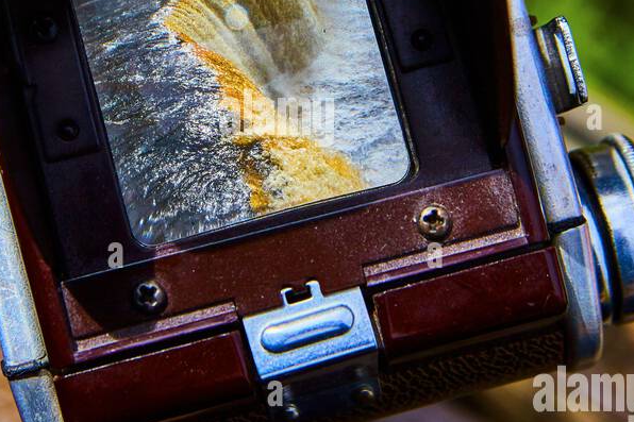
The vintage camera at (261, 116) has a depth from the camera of 0.231 m.
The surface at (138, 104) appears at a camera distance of 0.231 m.
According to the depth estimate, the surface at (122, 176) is 0.230 m from the camera.
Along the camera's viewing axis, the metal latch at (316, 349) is 0.222 m out.
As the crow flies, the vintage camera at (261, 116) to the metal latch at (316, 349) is 0.036 m.
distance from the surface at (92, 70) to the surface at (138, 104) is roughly 0.009 m
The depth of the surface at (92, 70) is 0.230 m.
